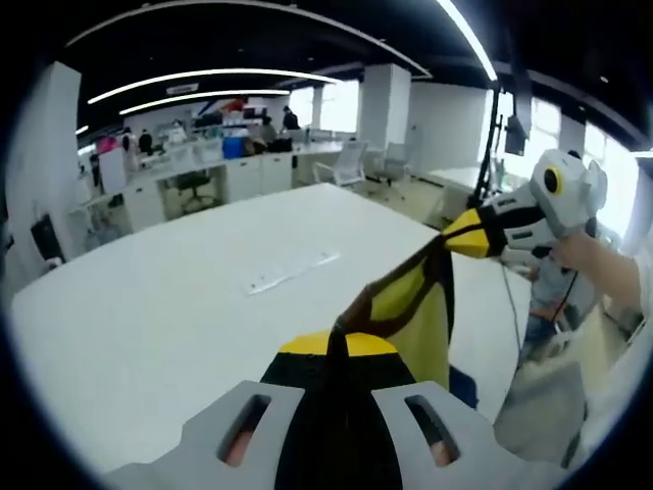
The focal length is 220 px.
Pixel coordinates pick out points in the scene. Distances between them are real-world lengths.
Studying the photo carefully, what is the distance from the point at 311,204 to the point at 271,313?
2.053 feet

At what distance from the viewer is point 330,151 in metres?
2.785

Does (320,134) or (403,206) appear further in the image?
(320,134)

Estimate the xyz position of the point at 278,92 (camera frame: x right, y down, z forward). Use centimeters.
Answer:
(-193.6, -496.1, 591.4)

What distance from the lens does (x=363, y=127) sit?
4.218 m

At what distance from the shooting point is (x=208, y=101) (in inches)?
204.41

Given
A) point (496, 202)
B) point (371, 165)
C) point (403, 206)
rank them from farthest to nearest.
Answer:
point (371, 165) > point (403, 206) > point (496, 202)

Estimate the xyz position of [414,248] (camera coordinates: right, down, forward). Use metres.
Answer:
(0.269, 0.031, 0.700)

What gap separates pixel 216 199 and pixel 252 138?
1084 millimetres

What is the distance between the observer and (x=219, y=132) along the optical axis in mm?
4466

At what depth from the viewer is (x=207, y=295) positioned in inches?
17.59

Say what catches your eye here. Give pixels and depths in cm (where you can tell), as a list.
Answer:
- white table (153, 306)
- yellow garment (416, 306): 16.6 cm
- thin pale strip (291, 273): 55.3 cm

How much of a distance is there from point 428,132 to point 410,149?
0.648m

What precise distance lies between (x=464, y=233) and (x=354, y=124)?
6130mm

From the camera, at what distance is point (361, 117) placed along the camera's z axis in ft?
13.704

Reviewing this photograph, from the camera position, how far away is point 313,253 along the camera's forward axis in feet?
2.095

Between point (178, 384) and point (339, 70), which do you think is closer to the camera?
point (178, 384)

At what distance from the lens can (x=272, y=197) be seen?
3.393ft
